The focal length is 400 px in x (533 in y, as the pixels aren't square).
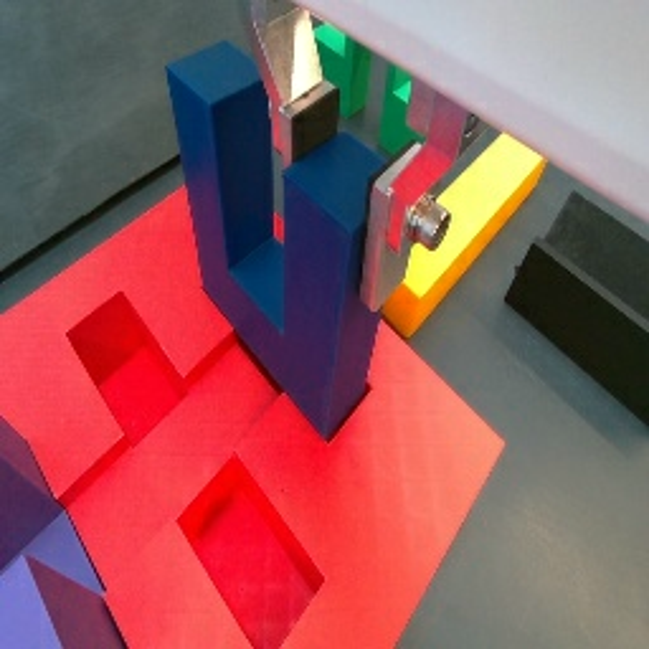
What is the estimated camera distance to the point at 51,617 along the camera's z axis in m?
0.111

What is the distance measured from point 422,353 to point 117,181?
0.270 metres

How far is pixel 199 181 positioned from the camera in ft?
0.593

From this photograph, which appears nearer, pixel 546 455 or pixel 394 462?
pixel 394 462

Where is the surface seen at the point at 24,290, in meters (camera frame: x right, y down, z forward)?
(-0.218, -0.021, 0.293)

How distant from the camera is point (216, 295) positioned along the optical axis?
0.220m

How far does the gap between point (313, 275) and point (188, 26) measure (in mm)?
306

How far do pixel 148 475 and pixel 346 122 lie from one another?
0.321m

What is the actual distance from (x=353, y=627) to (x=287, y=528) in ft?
0.135

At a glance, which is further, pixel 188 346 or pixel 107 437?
pixel 188 346

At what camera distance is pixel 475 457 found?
7.62 inches

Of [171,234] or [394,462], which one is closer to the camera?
[394,462]

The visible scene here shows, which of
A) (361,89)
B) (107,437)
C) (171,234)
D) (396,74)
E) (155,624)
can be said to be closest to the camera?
(155,624)

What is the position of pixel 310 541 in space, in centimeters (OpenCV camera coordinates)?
(-0.3, 7.0, 17.4)

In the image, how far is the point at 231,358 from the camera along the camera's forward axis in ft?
0.734

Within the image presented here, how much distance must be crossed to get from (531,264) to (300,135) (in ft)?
0.706

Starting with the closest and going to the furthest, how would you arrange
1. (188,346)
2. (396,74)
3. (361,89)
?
(188,346)
(396,74)
(361,89)

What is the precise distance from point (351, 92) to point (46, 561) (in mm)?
367

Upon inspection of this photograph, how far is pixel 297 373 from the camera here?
18.7 cm

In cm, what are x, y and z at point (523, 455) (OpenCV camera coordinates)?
(13.3, 6.2, 25.3)

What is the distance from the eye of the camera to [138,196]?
1.125 ft

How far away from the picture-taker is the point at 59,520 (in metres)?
0.181

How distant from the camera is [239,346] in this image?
0.774 feet
